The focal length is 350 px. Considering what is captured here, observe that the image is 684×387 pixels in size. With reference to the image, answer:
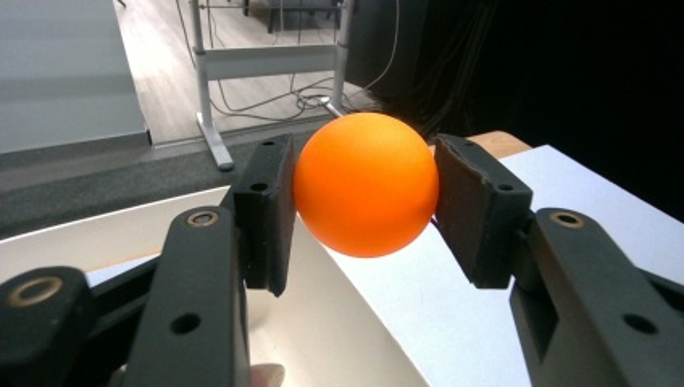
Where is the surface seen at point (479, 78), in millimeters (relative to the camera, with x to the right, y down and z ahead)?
(625, -523, 1576)

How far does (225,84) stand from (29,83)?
1.12 m

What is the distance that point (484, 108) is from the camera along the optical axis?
5.399 ft

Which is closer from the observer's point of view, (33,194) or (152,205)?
(152,205)

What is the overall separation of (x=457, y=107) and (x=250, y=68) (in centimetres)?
101.8

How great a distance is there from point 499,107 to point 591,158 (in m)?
0.47

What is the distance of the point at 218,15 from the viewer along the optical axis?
3.71 m

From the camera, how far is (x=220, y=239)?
0.225 feet

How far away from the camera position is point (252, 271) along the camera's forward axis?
8.6 cm

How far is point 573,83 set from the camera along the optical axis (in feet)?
4.21

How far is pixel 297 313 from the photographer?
0.26m

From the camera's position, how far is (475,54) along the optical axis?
1.50 m

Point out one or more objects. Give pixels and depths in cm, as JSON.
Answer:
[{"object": "ball", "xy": [367, 184], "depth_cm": 9.5}]

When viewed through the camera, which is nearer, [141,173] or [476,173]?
[476,173]

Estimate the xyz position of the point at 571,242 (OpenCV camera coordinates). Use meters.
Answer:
(0.045, 0.010, 0.068)

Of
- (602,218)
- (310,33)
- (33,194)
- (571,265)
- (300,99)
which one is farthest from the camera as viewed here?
(310,33)

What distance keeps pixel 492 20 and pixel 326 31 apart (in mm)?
2312

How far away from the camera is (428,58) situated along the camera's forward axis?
184.5cm
